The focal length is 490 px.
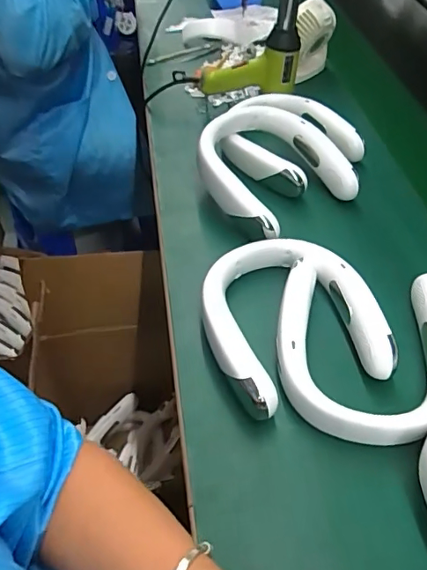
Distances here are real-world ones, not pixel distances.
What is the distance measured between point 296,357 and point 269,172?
31.1 cm

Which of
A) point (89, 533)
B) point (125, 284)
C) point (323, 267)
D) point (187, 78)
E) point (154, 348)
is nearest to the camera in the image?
point (89, 533)

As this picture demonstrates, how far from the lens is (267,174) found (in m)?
0.706

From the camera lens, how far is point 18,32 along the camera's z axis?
2.478ft

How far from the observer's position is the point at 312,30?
2.739ft

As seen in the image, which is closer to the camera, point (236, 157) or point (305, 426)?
point (305, 426)

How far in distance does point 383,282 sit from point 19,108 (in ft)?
2.449

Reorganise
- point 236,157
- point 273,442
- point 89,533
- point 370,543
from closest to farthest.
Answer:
point 89,533
point 370,543
point 273,442
point 236,157

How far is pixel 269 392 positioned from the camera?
473mm

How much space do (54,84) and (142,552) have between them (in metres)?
0.892

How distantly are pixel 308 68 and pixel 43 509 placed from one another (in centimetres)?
86.9

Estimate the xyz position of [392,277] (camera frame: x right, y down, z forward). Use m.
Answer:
(0.229, -0.010, 0.602)

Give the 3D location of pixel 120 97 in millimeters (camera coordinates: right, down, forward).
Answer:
(-191, -401, 1053)

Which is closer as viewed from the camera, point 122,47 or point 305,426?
point 305,426

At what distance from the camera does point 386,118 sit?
991mm

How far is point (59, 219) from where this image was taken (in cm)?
120.9

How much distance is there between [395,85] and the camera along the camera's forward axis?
0.979 metres

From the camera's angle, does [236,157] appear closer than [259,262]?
No

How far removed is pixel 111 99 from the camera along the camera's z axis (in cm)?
104.8

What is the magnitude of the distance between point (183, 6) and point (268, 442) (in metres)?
0.969

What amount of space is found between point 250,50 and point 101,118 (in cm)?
33.6

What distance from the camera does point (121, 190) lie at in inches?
45.79

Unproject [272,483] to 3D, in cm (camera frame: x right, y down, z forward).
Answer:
(6.0, 18.9, 48.3)
